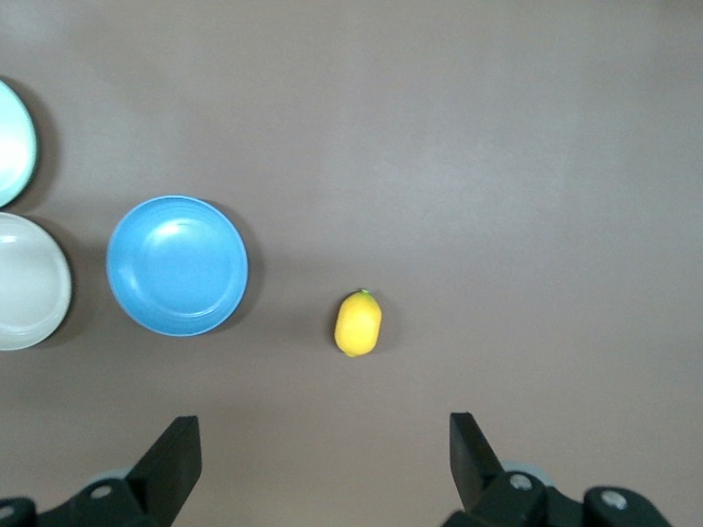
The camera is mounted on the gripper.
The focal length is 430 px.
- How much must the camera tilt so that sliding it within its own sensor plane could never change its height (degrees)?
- 7 deg.
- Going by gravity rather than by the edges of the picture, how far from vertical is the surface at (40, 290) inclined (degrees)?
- 89 deg.
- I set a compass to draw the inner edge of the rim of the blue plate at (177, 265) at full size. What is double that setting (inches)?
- 7 inches.
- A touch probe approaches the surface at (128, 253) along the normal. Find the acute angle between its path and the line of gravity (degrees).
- 23 deg.
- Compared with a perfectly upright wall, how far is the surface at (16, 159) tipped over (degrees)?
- 85 deg.
